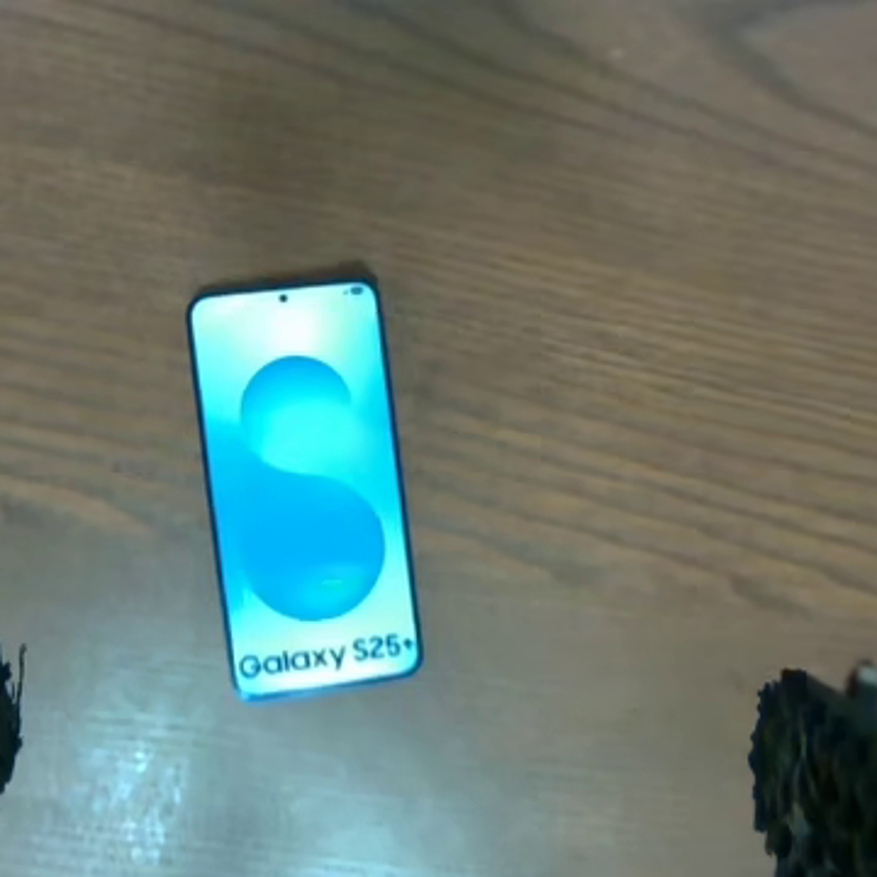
required lateral move for the phone at (298, 437)	Left
the phone at (298, 437) forward distance from tips along the tool axis	205 mm
